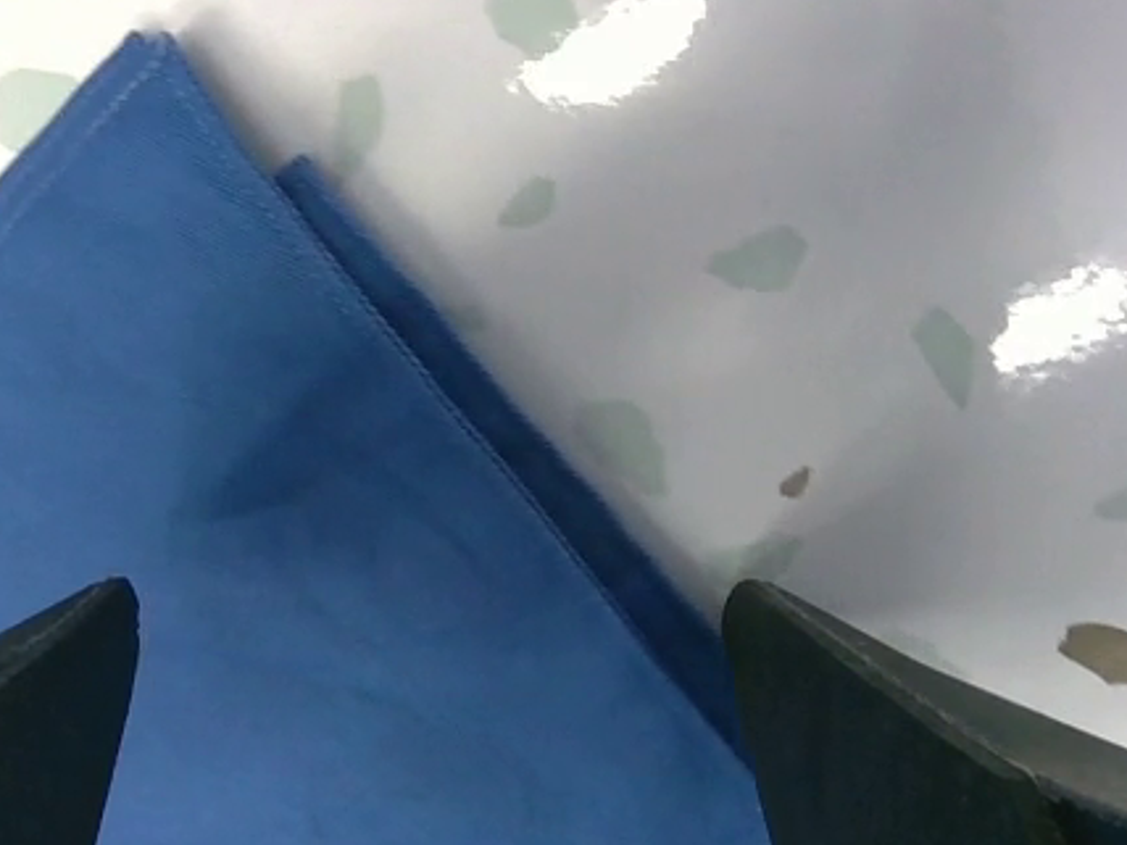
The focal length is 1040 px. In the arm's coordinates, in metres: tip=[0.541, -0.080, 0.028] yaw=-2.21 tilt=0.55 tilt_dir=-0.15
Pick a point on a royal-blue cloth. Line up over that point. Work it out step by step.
Royal-blue cloth: at (433, 830)
Where the gripper would land: (450, 567)
Offset right in the image ≈ -0.004 m
Offset up in the image ≈ -0.054 m
Image right, in the arm's axes = (cos(yaw), sin(yaw)) = (cos(-2.21), sin(-2.21)) = (-0.597, -0.803)
Image up, in the arm's axes = (-sin(yaw), cos(yaw)) = (0.803, -0.597)
Move = offset right × image right + offset up × image up = -0.004 × (-0.597, -0.803) + (-0.054) × (0.803, -0.597) = (-0.041, 0.035) m
New position = tip + move = (0.541, -0.080) + (-0.041, 0.035) = (0.500, -0.045) m
Distance to move = √((-0.041)² + 0.035²) = 0.054 m
Lined up to begin with (within 0.02 m)? 0.054 ≥ 0.02, so no
